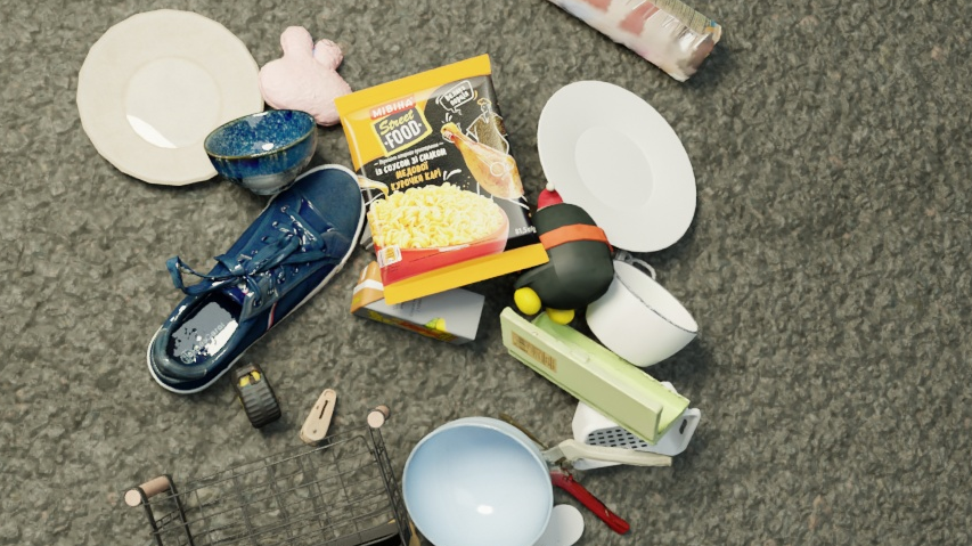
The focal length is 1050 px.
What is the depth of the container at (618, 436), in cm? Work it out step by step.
Opposite edges: (571, 421), (697, 427)
Physical size ≈ 13.3 cm
Size in pixels = sqrt((697 - 571)^2 + (427 - 421)^2) = 126 px
Distance from the camera = focal length * physical size / size in pixels = 1050 * 13.3 / 126 = 110.8 cm
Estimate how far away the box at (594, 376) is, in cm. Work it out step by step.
Opposite edges: (500, 316), (672, 424)
Physical size ≈ 20.5 cm
Size in pixels = sqrt((672 - 500)^2 + (424 - 316)^2) = 203 px
Distance from the camera = focal length * physical size / size in pixels = 1050 * 20.5 / 203 = 106.0 cm
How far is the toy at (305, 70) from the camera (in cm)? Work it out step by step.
Opposite edges: (272, 60), (350, 94)
Physical size ≈ 9.0 cm
Size in pixels = sqrt((350 - 272)^2 + (94 - 60)^2) = 85 px
Distance from the camera = focal length * physical size / size in pixels = 1050 * 9.0 / 85 = 111.2 cm
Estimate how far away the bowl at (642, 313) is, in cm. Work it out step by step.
Opposite edges: (613, 261), (689, 343)
Physical size ≈ 11.6 cm
Size in pixels = sqrt((689 - 613)^2 + (343 - 261)^2) = 112 px
Distance from the camera = focal length * physical size / size in pixels = 1050 * 11.6 / 112 = 108.8 cm
